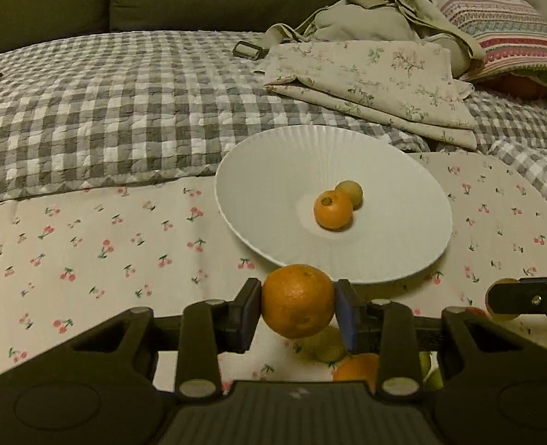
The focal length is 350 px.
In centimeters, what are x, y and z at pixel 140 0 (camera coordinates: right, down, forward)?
(-31.8, -50.2, 63.2)

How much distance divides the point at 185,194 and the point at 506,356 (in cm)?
29.9

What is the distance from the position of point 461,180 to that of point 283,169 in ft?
0.71

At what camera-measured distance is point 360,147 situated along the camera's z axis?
0.36 metres

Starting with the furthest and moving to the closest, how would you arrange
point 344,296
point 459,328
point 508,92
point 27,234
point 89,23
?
point 89,23
point 508,92
point 27,234
point 344,296
point 459,328

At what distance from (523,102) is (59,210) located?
2.679 feet

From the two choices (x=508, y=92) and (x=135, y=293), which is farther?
(x=508, y=92)

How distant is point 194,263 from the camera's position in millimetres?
266

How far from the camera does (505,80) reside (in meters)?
0.54

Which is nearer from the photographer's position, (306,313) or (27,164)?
(306,313)

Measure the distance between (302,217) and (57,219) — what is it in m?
0.24

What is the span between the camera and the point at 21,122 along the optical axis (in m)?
0.30

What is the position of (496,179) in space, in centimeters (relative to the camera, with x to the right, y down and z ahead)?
(27.5, -5.1, 36.0)

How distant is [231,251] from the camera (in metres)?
0.28

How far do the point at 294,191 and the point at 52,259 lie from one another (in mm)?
235

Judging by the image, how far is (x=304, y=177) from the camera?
0.34 m

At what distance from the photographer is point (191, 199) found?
1.043ft

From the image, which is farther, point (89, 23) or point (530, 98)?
point (89, 23)

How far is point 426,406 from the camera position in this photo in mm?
54

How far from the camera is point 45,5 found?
55.9 cm

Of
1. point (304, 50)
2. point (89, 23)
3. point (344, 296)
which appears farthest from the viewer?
point (89, 23)

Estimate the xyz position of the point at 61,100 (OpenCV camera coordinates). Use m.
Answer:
(-0.248, -0.136, 0.326)

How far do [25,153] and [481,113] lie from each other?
62.6 centimetres
